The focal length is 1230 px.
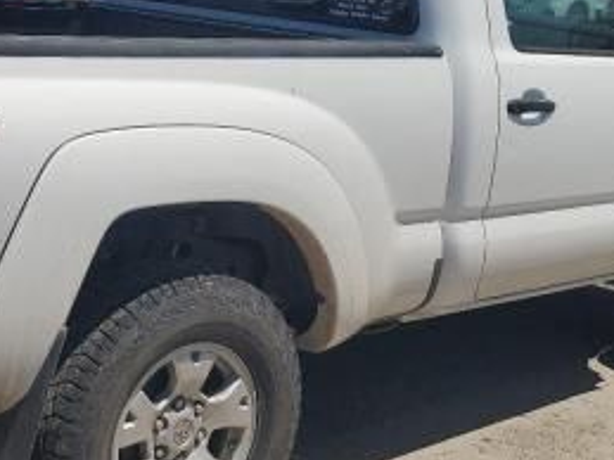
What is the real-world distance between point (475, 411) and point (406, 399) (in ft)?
0.86

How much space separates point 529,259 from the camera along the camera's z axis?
4218 millimetres

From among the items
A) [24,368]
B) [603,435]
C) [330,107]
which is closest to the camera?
[24,368]

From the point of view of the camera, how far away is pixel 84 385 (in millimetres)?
2925

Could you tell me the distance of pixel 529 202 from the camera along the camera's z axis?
4173mm

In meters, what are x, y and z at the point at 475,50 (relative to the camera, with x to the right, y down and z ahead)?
(0.51, -0.55, 3.83)

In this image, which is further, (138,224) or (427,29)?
(427,29)

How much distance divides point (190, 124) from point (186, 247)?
1.78 feet

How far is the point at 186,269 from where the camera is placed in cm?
321

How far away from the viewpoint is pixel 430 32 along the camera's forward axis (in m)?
3.79

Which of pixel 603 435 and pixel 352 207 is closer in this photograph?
pixel 352 207

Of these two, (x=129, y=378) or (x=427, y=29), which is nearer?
(x=129, y=378)

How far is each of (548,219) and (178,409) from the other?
1.64 metres

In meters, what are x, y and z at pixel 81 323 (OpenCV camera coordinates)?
(-0.55, 0.23, 2.98)

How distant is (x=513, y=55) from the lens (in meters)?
3.98

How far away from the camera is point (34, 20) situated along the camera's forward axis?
4698 mm

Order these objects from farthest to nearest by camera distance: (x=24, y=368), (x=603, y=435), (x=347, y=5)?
(x=603, y=435) > (x=347, y=5) > (x=24, y=368)

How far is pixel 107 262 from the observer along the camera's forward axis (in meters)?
3.16

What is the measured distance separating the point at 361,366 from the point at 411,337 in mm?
505

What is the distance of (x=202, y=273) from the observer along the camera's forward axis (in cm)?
323

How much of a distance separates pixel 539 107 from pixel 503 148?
210 mm

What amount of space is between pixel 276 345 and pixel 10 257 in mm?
908

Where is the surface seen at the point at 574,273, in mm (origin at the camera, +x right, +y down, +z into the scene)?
(935, 153, 4520)
